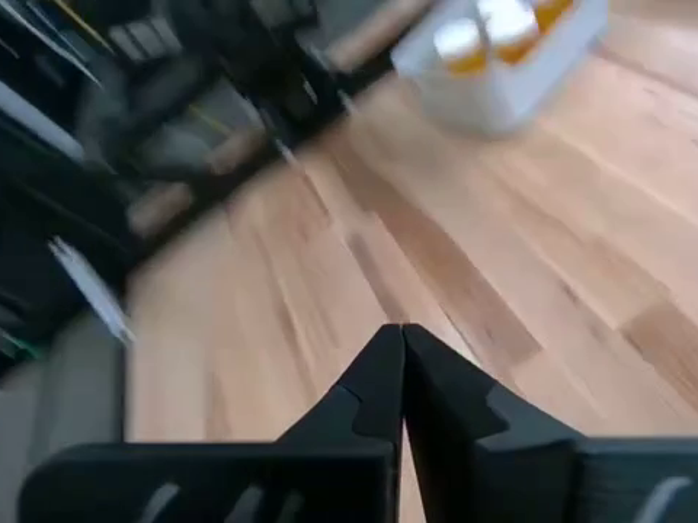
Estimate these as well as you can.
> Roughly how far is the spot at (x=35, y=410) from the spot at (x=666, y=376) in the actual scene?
About 0.731 metres.
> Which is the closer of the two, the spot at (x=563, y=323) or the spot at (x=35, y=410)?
The spot at (x=563, y=323), by the look of it.
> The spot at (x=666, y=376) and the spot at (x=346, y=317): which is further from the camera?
The spot at (x=346, y=317) sits farther back.
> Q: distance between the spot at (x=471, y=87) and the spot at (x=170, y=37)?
roughly 0.284 metres
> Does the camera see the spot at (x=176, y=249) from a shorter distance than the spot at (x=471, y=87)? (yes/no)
No
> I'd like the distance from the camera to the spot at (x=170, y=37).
I'd say 0.436 metres.
